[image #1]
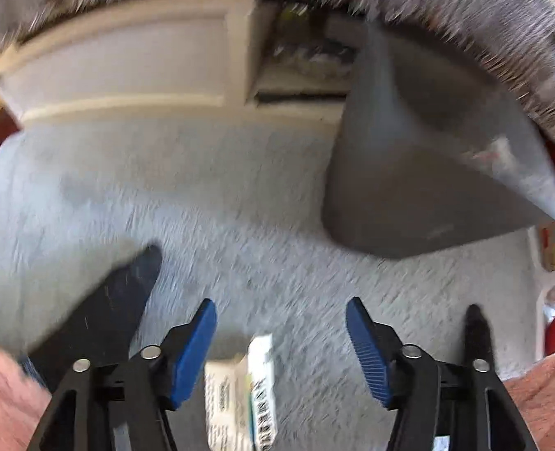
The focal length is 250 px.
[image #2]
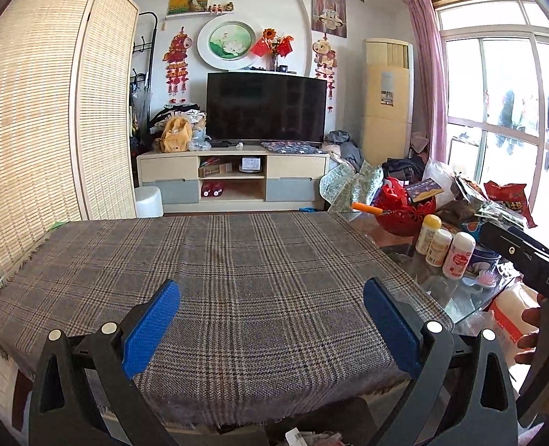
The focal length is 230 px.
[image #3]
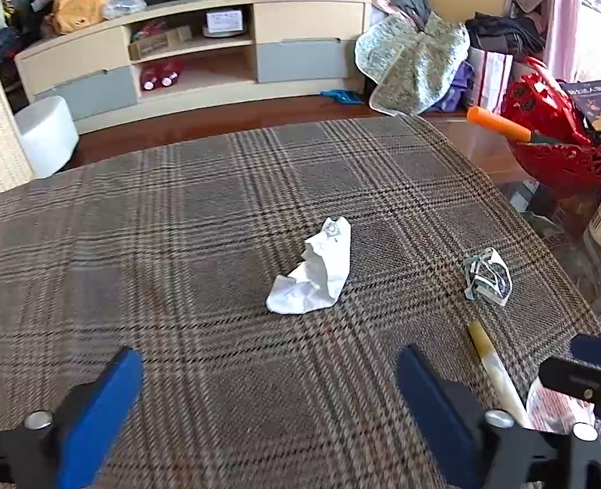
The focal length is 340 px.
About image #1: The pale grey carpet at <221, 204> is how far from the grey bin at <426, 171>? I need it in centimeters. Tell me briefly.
Somewhere around 24.9 cm.
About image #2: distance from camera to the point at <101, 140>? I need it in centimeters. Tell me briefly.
It's about 74.0 cm away.
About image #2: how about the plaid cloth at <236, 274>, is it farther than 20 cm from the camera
yes
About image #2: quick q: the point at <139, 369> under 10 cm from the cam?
yes
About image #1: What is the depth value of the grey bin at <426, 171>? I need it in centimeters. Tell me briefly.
12.4 cm, roughly.
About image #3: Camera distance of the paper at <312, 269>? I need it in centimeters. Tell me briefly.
The depth is 25.7 cm.
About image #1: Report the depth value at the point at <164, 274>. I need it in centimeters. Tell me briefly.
Depth: 28.2 cm.
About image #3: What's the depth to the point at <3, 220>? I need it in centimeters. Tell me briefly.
Around 31.1 cm.
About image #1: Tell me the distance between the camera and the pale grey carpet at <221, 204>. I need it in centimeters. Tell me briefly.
That's 31.8 cm.
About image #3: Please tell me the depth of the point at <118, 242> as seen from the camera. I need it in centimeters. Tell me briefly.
It's roughly 29.2 cm from the lens.
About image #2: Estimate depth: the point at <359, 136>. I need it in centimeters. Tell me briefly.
Roughly 205.4 cm.
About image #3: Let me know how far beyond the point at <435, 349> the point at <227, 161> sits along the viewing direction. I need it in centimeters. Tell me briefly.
It's 15.0 cm farther away.
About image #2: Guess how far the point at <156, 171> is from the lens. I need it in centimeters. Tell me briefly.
Around 147.5 cm.
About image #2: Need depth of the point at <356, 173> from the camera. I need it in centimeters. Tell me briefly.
It's roughly 183.5 cm from the lens.
